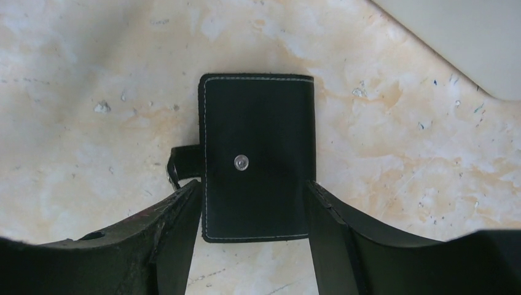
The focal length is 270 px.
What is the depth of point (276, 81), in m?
0.161
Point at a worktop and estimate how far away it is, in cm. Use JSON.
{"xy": [92, 61], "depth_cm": 16.1}
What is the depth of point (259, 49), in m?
0.176
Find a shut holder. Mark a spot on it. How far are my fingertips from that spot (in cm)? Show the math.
Where the fingertips would meet: pixel (253, 186), depth ≈ 14.9 cm
Shut holder: pixel (258, 123), depth ≈ 16.2 cm
Forward = object depth - fingertip depth = 16.2 - 14.9 = 1.3 cm
Right of the fingertips ≈ 0.3 cm
Down from the fingertips ≈ -3.6 cm
Distance = √(forward² + right² + down²) = √(1.3² + 0.3² + (-3.6)²) = 3.8 cm
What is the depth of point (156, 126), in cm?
17.0
